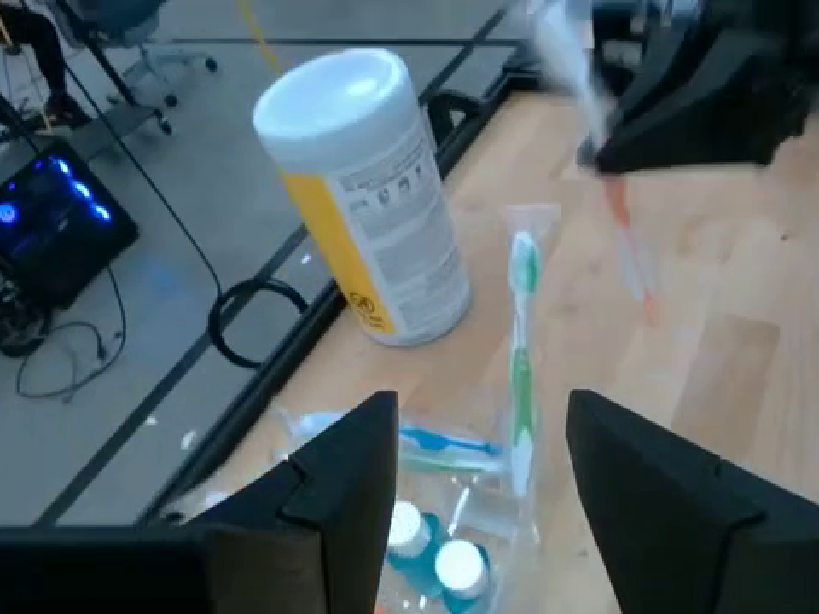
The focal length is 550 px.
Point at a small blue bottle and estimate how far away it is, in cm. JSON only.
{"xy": [461, 556], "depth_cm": 26.2}
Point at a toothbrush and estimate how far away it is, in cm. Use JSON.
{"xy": [524, 261], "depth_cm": 27.6}
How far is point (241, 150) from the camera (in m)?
2.640
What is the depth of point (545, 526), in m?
0.350
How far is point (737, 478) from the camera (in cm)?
6.9
